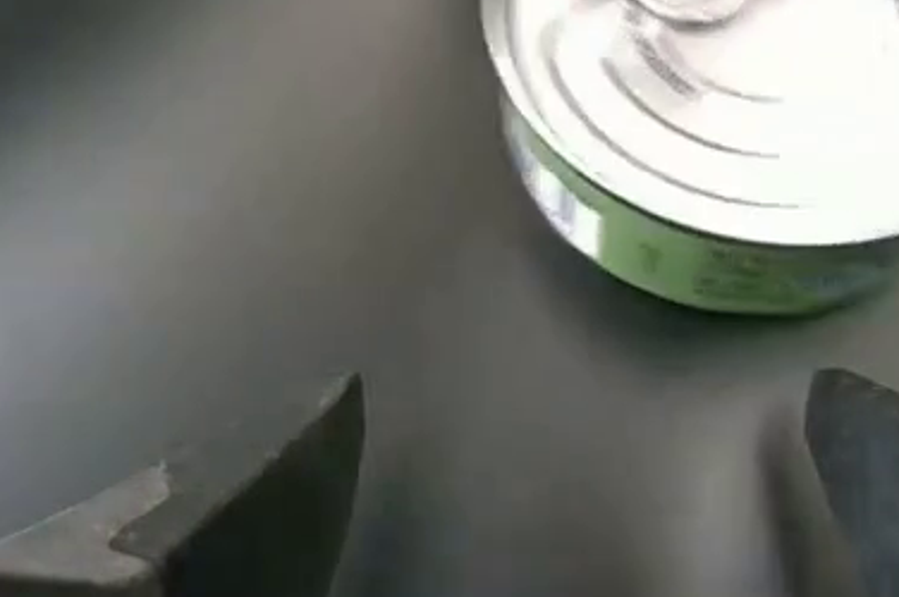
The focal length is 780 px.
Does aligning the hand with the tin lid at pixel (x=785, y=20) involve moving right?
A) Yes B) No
A

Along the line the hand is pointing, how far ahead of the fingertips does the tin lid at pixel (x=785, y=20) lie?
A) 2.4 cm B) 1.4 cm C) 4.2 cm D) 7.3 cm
A

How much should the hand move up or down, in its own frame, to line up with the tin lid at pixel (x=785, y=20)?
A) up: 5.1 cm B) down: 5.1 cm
A

